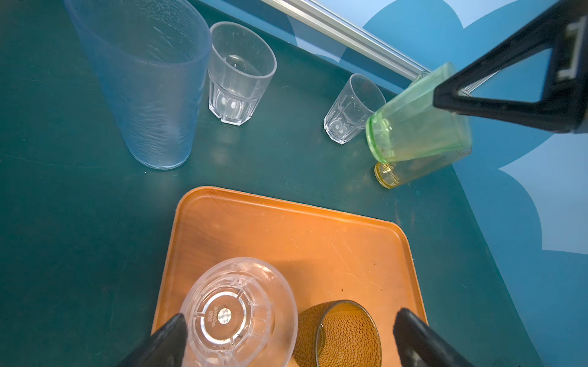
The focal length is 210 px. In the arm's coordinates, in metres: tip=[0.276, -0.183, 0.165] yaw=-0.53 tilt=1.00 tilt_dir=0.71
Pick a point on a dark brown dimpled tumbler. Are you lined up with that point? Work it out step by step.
Dark brown dimpled tumbler: at (337, 339)
Going straight down, the gripper lands at: (223, 317)
Error right in the picture ≈ 0.121 m
Error up in the picture ≈ -0.023 m
Picture right, in the arm's axes = (cos(yaw), sin(yaw)) = (cos(-0.53), sin(-0.53)) = (0.863, -0.506)
Picture up, in the arm's axes = (-sin(yaw), cos(yaw)) = (0.506, 0.863)
Move = error right × picture right + error up × picture up = 0.121 × (0.863, -0.506) + (-0.023) × (0.506, 0.863) = (0.093, -0.081) m
Target = tip + move = (0.276, -0.183) + (0.093, -0.081) = (0.369, -0.264) m
Length of the move = √(0.093² + (-0.081)²) = 0.123 m
Lined up (within 0.02 m)? 0.123 ≥ 0.02, so no
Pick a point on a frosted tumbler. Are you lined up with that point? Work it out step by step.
Frosted tumbler: at (246, 57)
Going straight down, the gripper lands at: (223, 317)
Error right in the picture ≈ -0.019 m (measured in the arm's xy plane; from this camera angle, the point appears right of the landing spot)
Error up in the picture ≈ 0.303 m
Picture right, in the arm's axes = (cos(yaw), sin(yaw)) = (cos(-0.53), sin(-0.53)) = (0.863, -0.506)
Picture up, in the arm's axes = (-sin(yaw), cos(yaw)) = (0.506, 0.863)
Move = error right × picture right + error up × picture up = -0.019 × (0.863, -0.506) + 0.303 × (0.506, 0.863) = (0.137, 0.271) m
Target = tip + move = (0.276, -0.183) + (0.137, 0.271) = (0.413, 0.088) m
Length of the move = √(0.137² + 0.271²) = 0.304 m
Lined up (within 0.02 m)? 0.304 ≥ 0.02, so no
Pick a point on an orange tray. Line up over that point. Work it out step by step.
Orange tray: at (340, 255)
Going straight down, the gripper lands at: (223, 317)
Error right in the picture ≈ 0.161 m
Error up in the picture ≈ 0.072 m
Picture right, in the arm's axes = (cos(yaw), sin(yaw)) = (cos(-0.53), sin(-0.53)) = (0.863, -0.506)
Picture up, in the arm's axes = (-sin(yaw), cos(yaw)) = (0.506, 0.863)
Move = error right × picture right + error up × picture up = 0.161 × (0.863, -0.506) + 0.072 × (0.506, 0.863) = (0.175, -0.019) m
Target = tip + move = (0.276, -0.183) + (0.175, -0.019) = (0.451, -0.202) m
Length of the move = √(0.175² + (-0.019)²) = 0.176 m
Lined up before moving (within 0.02 m)? 0.176 ≥ 0.02, so no
